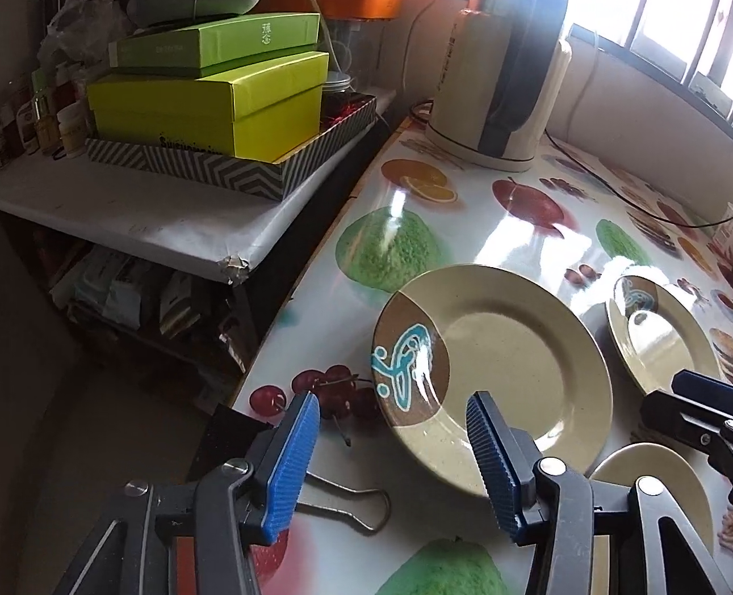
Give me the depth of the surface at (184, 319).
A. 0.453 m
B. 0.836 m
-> A
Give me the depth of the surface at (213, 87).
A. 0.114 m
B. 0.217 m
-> B
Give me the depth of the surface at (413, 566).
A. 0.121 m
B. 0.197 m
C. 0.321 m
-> A
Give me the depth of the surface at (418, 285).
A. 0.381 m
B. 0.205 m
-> B
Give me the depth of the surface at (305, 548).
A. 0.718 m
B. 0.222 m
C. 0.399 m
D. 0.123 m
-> D
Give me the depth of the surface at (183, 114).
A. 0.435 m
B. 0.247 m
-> B
